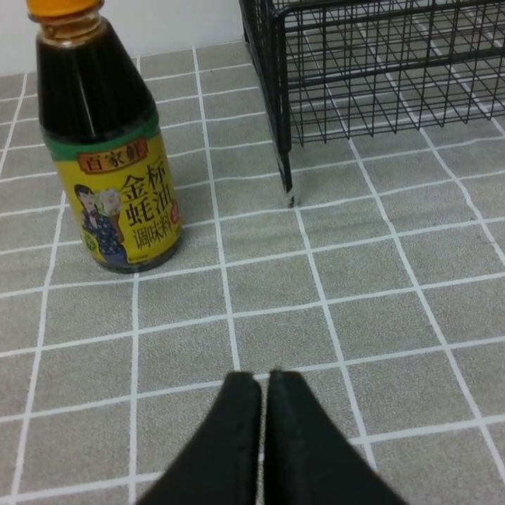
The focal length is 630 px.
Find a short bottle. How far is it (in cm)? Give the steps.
Location: (99, 120)
Edges: (45, 144), (158, 119)
Span in pixels = sqrt((158 - 45)^2 + (144 - 119)^2) = 116 px
Physical span ≈ 5.4 cm
Distance from the camera = focal length * physical span / span in pixels = 630 * 5.4 / 116 = 29.3 cm
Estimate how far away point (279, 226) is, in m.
0.363
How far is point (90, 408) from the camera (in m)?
0.280
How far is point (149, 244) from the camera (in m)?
0.333
